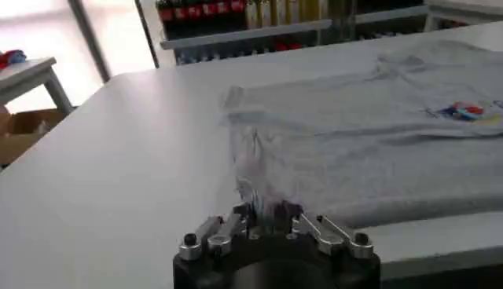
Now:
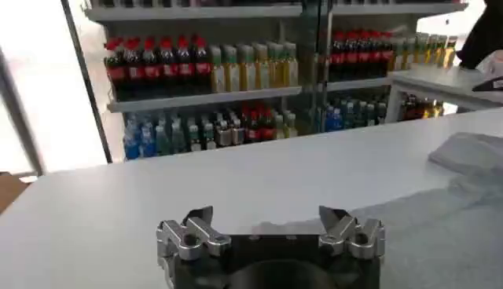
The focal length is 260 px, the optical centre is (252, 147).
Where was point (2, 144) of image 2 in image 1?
[90, 82]
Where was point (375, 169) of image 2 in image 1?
[329, 67]
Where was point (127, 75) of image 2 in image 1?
[174, 16]
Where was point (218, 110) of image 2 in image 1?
[254, 47]
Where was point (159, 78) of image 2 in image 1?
[200, 17]
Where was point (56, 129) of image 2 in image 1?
[126, 69]
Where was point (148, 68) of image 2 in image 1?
[190, 8]
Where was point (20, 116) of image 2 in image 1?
[99, 59]
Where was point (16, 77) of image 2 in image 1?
[94, 25]
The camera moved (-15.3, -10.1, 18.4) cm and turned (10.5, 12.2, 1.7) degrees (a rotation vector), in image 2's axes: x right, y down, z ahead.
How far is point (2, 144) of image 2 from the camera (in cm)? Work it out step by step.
Match in image 1: (90, 82)
Lens distortion: small
Without the rotation = (90, 82) rotated by (-10.5, -12.2, -1.7) degrees = (5, 130)
Parallax in y = 130 - 144 = -14 px
Pixels from centre = 130 - 147 = -17 px
Depth = (focal length * move down - pixels from centre * move ahead) / parallax = (260 * (-10.1) - (-17) * 18.4) / (-14) = (-2626 - (-312.8)) / (-14) = -2313.2 / (-14) = 165.2 cm
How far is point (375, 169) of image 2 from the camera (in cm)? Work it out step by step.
Match in image 1: (329, 67)
Lens distortion: small
Without the rotation = (329, 67) rotated by (-10.5, -12.2, -1.7) degrees = (268, 118)
Parallax in x = 268 - 375 = -107 px
Pixels from centre = 268 - 252 = 16 px
Depth = (focal length * move right - pixels from centre * move ahead) / parallax = (260 * (-15.3) - 16 * 18.4) / (-107) = (-3978 - 294.4) / (-107) = -4272.4 / (-107) = 39.9 cm
